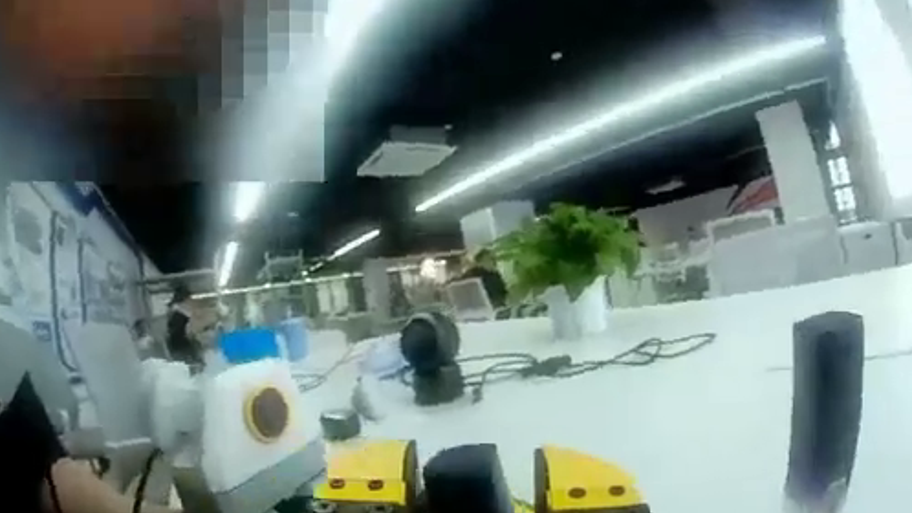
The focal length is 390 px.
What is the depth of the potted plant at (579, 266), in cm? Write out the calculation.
Physical size ≈ 27.8 cm
Endpoints: (530, 298), (633, 231)
Apparent size = √((633 - 530)² + (298 - 231)²) = 123 px
Distance from the camera = focal length × physical size / apparent size = 390 × 27.8 / 123 = 88.1 cm
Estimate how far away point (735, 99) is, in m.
3.483
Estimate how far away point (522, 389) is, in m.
0.562
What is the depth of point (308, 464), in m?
0.159
